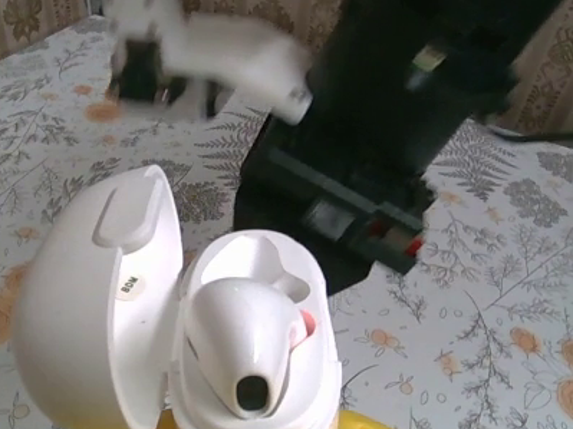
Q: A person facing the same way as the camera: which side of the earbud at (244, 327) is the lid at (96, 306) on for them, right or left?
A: left
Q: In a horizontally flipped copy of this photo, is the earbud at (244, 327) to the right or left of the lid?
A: left
